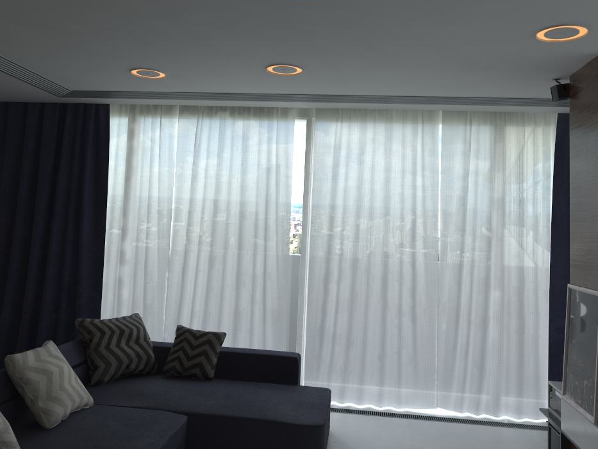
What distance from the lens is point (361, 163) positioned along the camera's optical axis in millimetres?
4950

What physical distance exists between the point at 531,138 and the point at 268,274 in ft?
8.45

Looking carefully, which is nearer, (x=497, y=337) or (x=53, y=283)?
(x=497, y=337)

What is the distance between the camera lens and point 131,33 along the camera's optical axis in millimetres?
3191

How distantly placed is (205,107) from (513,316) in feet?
10.7

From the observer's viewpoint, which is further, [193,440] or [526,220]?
[526,220]

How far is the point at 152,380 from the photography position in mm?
4208

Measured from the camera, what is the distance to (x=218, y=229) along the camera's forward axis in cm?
518

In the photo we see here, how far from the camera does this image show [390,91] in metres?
4.27

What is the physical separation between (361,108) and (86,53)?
7.73 feet

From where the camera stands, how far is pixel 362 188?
4959 mm

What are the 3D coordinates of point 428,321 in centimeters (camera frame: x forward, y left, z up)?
(491, -110, -82)

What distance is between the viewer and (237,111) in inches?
205

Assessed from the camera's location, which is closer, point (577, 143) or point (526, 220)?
point (577, 143)

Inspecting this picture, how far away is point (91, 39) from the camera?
10.9 feet

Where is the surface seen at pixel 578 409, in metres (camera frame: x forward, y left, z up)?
(3.38, -1.60, -1.05)

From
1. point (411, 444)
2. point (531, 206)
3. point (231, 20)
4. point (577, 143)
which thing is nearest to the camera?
point (231, 20)

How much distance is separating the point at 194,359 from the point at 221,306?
2.82 feet

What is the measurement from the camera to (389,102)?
15.2 ft

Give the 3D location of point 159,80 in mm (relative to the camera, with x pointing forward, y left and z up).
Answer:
(4244, 1066, 1100)

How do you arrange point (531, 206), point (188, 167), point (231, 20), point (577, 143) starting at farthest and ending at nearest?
1. point (188, 167)
2. point (531, 206)
3. point (577, 143)
4. point (231, 20)

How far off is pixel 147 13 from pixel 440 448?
11.2 feet

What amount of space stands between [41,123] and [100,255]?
141 centimetres
